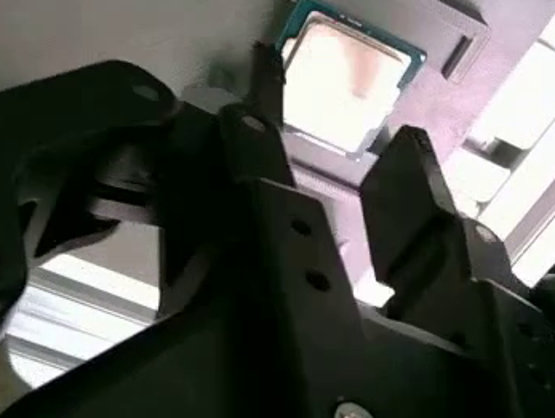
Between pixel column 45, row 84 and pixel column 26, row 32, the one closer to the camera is pixel column 45, row 84.
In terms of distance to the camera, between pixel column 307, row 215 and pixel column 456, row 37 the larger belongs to pixel column 456, row 37.
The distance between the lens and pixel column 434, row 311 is 0.113 m.
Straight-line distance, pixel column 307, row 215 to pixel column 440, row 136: 0.111 m.
